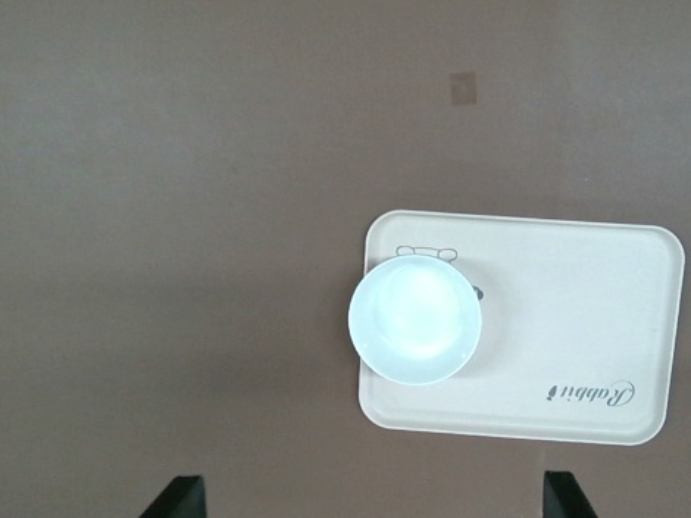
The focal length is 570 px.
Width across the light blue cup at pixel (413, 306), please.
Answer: Approximately 12.1 centimeters
